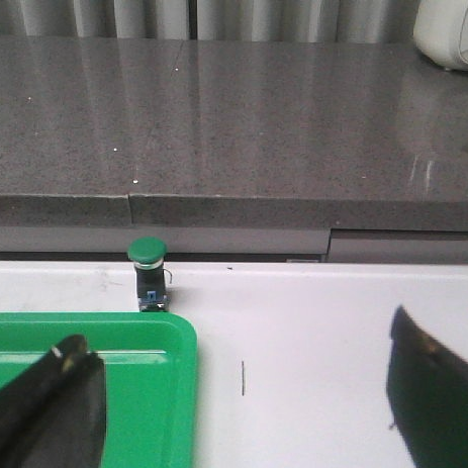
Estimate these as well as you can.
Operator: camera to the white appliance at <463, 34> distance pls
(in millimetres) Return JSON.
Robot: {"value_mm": 833}
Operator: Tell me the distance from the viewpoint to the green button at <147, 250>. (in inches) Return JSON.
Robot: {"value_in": 19.3}
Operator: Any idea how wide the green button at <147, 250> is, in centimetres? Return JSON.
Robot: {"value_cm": 3.7}
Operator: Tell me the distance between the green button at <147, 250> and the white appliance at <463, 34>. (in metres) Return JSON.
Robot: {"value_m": 0.673}
